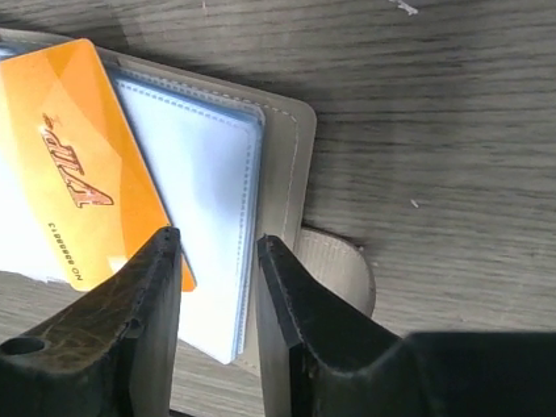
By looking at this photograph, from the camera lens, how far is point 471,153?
0.136 meters

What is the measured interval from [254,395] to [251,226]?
0.321 feet

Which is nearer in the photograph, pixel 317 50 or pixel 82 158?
pixel 317 50

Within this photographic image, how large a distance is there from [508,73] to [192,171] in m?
0.080

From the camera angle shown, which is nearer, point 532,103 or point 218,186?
point 532,103

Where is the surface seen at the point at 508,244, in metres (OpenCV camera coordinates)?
(0.056, 0.009, 0.146)

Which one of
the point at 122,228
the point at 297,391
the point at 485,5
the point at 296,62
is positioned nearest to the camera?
the point at 297,391

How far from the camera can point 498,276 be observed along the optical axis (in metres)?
0.153

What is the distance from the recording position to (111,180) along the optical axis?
16.0 cm

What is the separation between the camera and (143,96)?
0.147 m

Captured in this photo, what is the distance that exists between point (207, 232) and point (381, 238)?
0.049m

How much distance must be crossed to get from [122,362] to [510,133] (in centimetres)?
9.9

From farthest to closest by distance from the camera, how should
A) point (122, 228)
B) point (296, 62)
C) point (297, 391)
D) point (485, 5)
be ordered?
point (122, 228) > point (296, 62) > point (485, 5) > point (297, 391)

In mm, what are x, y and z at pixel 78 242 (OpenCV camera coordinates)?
(-64, 11, 178)

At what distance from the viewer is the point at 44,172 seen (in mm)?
166

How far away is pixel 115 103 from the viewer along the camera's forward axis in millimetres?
149

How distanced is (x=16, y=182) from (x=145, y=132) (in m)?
0.054

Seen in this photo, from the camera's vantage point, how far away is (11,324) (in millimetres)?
282

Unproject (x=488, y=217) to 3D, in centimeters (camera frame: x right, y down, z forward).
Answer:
(5.1, 0.2, 14.4)

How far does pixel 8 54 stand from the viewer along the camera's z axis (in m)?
0.153

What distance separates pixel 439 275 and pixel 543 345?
12.7cm

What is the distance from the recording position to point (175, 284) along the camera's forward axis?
0.132 m

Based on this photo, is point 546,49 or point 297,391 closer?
point 297,391
